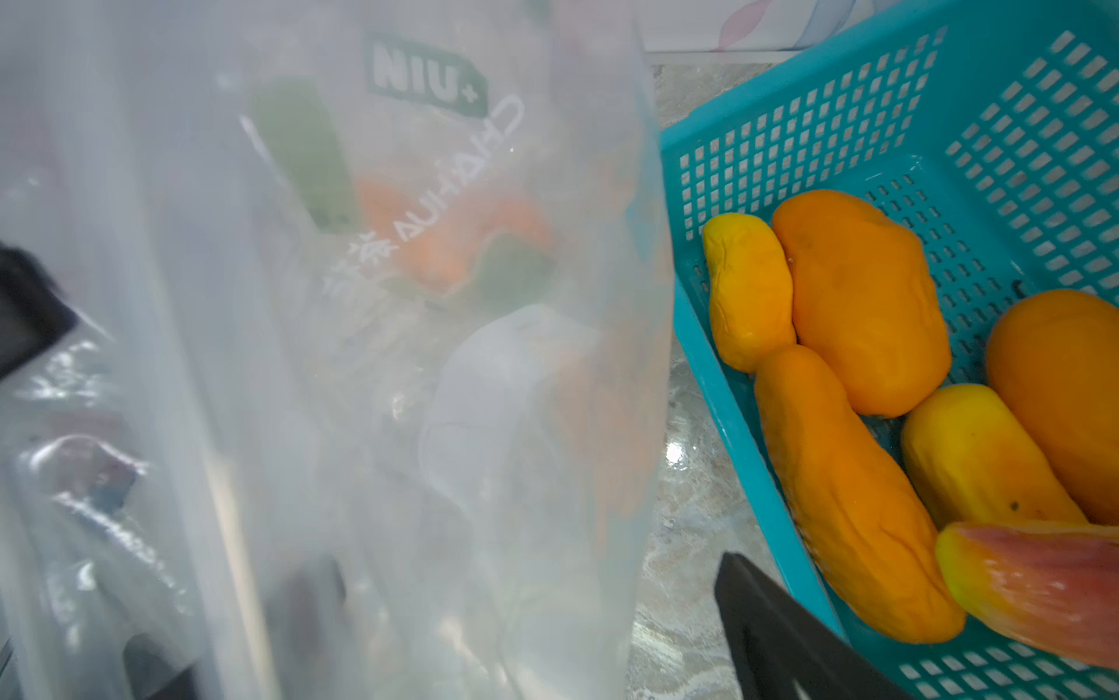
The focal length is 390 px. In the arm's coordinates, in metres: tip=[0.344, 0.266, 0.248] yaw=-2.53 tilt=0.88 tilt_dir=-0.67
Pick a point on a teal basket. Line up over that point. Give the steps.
Teal basket: at (950, 112)
Going straight down, the gripper lands at: (633, 531)
Offset right in the picture ≈ 0.245 m
Offset up in the picture ≈ 0.261 m
Picture right, in the arm's axes = (cos(yaw), sin(yaw)) = (cos(-2.53), sin(-2.53)) = (-0.819, -0.574)
Picture up, in the arm's axes = (-sin(yaw), cos(yaw)) = (0.574, -0.819)
Move = offset right * picture right + offset up * picture up = 0.245 * (-0.819, -0.574) + 0.261 * (0.574, -0.819) = (-0.051, -0.354) m
Goal = tip + move = (0.344, 0.266) + (-0.051, -0.354) = (0.293, -0.088) m
Length of the move = sqrt((-0.051)^2 + (-0.354)^2) = 0.358 m
Lined up before the move (within 0.02 m)? 0.358 >= 0.02, so no
